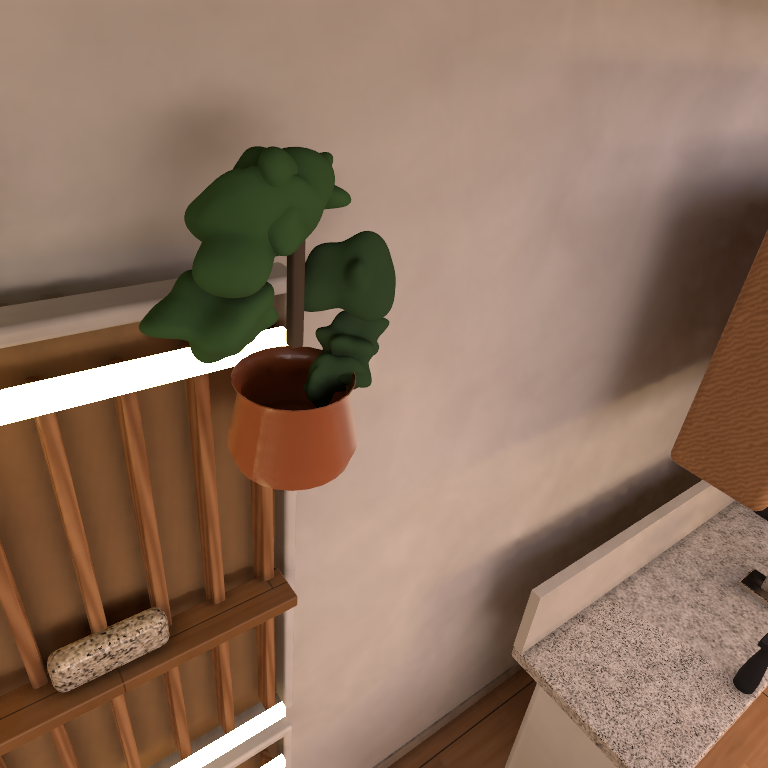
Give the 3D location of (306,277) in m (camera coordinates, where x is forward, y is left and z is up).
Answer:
(0.809, 0.103, 0.142)

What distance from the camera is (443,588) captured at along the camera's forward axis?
7.195 feet

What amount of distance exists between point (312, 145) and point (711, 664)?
2306 millimetres

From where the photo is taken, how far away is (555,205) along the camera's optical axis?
5.002 feet

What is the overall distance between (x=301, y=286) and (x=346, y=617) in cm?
138.1

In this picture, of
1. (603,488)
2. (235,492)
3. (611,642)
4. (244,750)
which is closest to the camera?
(235,492)

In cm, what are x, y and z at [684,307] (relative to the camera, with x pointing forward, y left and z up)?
(225.6, -111.5, 28.4)

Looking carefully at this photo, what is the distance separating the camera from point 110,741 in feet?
4.416

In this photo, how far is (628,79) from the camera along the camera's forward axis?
1459 mm

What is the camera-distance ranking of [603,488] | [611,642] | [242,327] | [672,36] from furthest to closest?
1. [603,488]
2. [611,642]
3. [672,36]
4. [242,327]

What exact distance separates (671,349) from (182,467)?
1.975m

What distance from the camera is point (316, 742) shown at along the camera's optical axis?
7.166ft

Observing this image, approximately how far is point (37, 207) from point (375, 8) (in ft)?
2.030

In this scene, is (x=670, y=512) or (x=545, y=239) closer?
(x=545, y=239)

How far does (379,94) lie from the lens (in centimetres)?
108.3

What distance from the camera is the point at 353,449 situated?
91.9 cm

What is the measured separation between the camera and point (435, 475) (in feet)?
5.899

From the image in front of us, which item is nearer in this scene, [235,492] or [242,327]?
[242,327]

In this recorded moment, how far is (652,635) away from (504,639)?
0.720 meters

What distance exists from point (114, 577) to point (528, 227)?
1.196m

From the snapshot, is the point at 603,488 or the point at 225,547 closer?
the point at 225,547

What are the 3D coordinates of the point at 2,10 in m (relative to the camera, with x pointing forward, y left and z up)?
(0.730, 0.458, 0.448)

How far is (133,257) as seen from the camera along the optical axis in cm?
96.4
